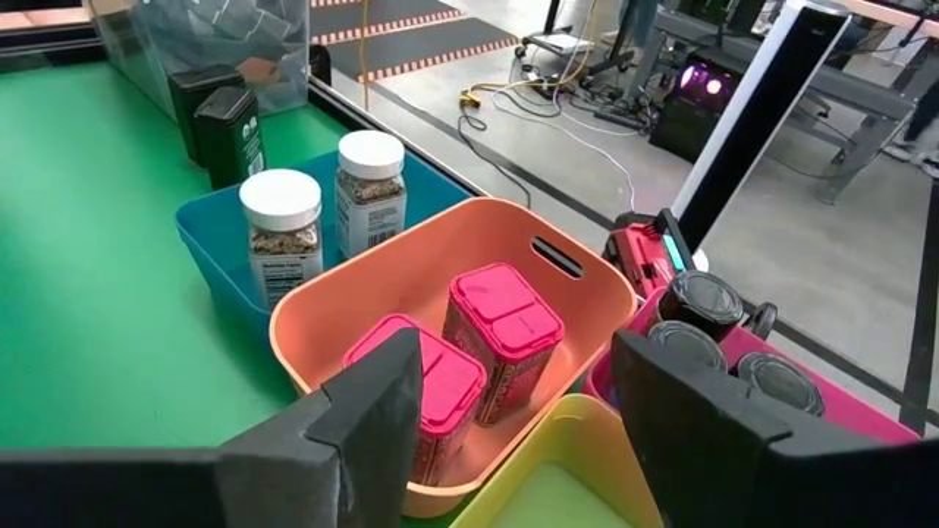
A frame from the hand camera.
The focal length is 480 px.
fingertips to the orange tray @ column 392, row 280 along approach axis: 20.7 cm
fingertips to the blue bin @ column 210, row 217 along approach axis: 23.5 cm
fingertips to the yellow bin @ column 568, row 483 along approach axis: 13.5 cm
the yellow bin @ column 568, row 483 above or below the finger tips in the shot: below
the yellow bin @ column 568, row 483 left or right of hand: right
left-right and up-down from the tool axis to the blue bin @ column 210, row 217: left: 20.3 cm, down: 3.1 cm
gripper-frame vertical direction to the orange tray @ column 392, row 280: down
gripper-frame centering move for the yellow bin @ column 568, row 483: right: 4.6 cm, down: 17.6 cm
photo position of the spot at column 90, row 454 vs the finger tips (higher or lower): lower
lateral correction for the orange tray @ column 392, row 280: left
